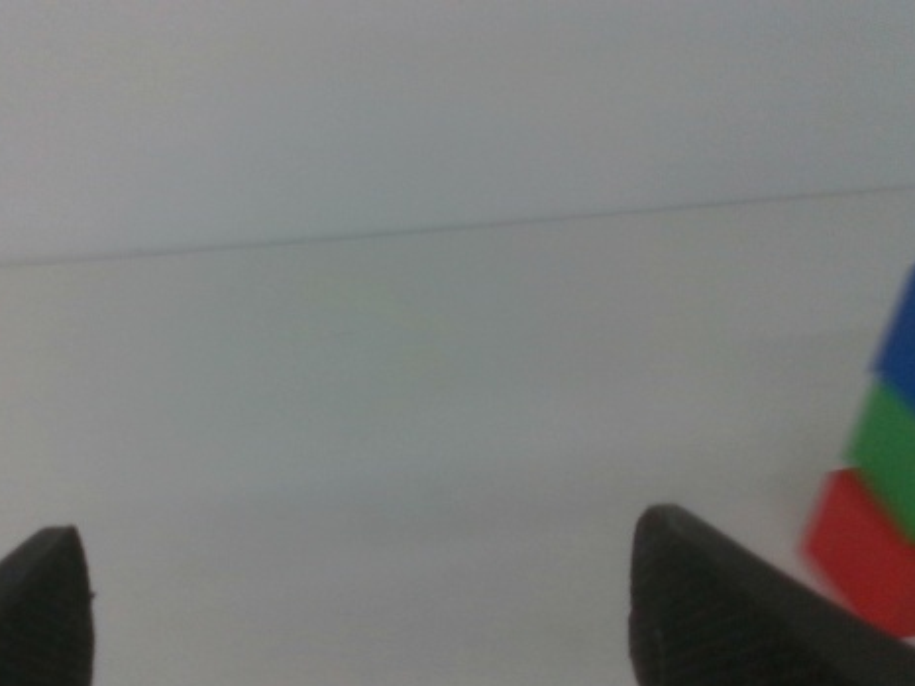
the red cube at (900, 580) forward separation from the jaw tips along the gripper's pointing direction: 0.180m
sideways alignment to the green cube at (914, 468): 0.205m to the right
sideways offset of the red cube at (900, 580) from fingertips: 0.206m to the right
